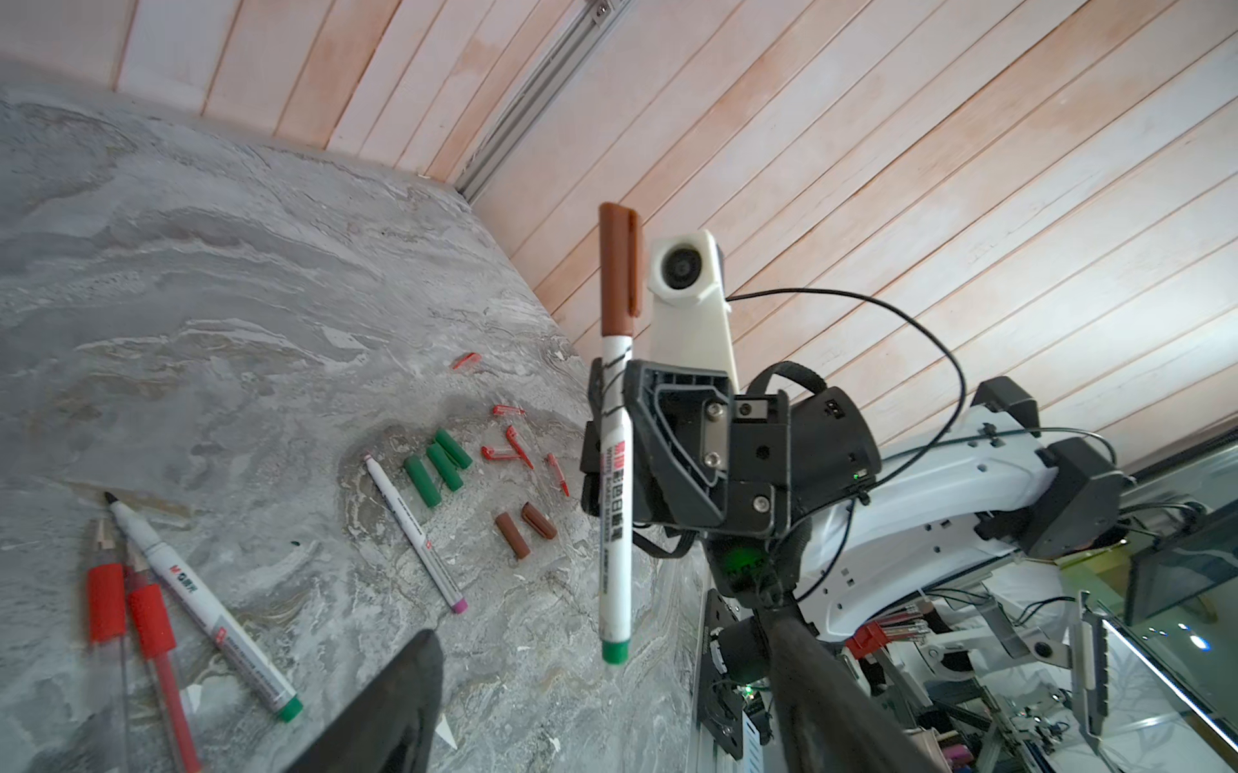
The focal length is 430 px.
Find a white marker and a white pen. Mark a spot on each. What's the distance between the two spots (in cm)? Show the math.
White marker: pixel (221, 626), depth ≈ 20.8 cm
White pen: pixel (414, 533), depth ≈ 31.3 cm
Offset across the image ≈ 4.7 cm
Depth offset = 31.3 - 20.8 = 10.5 cm
Total distance = √(offset across the image² + depth offset²) = √(4.7² + 10.5²) = 11.5 cm
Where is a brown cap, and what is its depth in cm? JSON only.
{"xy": [530, 513], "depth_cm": 41.8}
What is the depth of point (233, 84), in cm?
40.7
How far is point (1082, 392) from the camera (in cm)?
65.2
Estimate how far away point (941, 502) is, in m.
0.33
